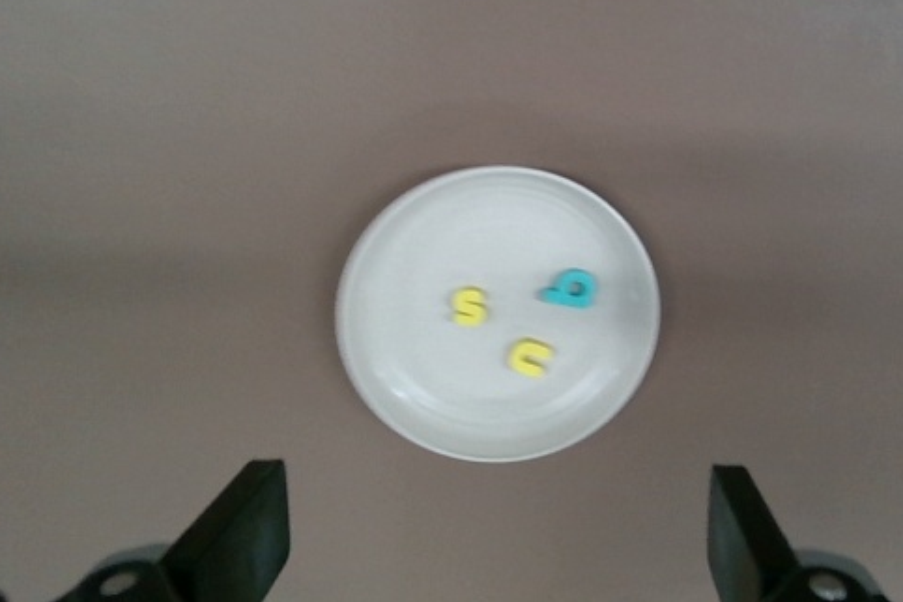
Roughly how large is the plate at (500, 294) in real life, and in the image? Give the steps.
Actual span ~ 20.1 cm
Edges: (335, 314), (659, 314)
Span in pixels = 659 - 335 = 324 px
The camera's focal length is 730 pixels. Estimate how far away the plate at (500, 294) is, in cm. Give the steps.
Depth = focal length * actual span / span in pixels = 730 * 20.1 / 324 = 45.3 cm
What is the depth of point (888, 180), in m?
0.477
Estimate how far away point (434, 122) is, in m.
0.440
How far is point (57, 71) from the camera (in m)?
0.411
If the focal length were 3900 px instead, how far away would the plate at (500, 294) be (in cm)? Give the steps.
Depth = focal length * actual span / span in pixels = 3900 * 20.1 / 324 = 241.9 cm
